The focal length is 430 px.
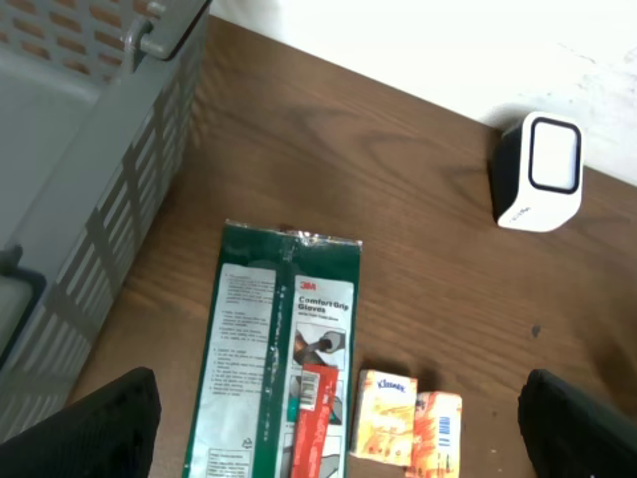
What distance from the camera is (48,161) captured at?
40.7 cm

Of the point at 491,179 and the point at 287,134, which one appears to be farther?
the point at 491,179

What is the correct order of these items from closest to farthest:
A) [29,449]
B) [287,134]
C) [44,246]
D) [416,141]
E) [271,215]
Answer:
[29,449] < [44,246] < [271,215] < [287,134] < [416,141]

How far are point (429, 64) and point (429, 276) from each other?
258mm

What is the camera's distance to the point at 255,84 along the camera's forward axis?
1.655ft

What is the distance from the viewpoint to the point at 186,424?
36.3 cm

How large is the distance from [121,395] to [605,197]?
68.2 cm

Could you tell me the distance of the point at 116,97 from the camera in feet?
0.76

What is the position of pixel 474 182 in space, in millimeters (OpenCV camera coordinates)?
(198, -71, 537)

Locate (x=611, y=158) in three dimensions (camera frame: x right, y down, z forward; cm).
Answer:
(41.1, -11.3, 58.3)

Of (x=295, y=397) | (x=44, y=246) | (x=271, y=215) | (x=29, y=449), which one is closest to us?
(x=29, y=449)

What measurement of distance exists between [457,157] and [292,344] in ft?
1.05

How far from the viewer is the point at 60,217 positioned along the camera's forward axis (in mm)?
204

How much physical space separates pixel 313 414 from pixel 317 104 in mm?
346

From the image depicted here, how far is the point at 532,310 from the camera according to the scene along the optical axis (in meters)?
0.49

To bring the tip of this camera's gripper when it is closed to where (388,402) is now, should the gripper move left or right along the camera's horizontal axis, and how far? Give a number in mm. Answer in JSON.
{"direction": "right", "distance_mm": 59}

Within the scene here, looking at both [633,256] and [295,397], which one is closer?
[295,397]

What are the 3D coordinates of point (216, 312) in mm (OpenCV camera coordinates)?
(-92, 67, 396)

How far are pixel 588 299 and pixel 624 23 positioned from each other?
311 mm

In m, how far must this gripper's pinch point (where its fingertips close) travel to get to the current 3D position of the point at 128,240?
0.26

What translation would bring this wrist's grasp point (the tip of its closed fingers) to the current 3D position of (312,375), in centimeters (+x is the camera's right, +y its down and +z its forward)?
(-0.8, 8.9, 29.5)

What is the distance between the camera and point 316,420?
0.37 metres

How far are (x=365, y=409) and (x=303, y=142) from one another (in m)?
0.29

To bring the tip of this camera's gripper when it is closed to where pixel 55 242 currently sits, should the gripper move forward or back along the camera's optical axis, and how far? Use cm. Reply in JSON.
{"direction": "forward", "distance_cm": 10.5}

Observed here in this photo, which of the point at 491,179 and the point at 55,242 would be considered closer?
the point at 55,242

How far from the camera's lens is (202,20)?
0.29 m

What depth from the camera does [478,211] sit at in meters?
0.52
